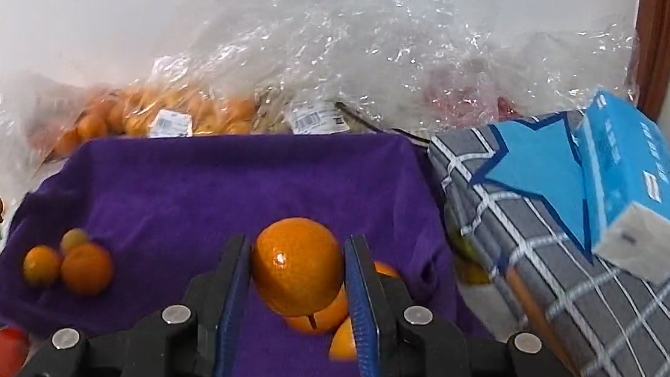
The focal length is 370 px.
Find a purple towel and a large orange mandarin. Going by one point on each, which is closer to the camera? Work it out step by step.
Purple towel: pixel (164, 205), depth ≈ 31.4 cm
Large orange mandarin: pixel (298, 259), depth ≈ 10.7 cm
Depths: 10.7 < 31.4
Answer: large orange mandarin
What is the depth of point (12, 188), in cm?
35.4
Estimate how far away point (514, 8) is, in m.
0.371
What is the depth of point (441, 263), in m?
0.200
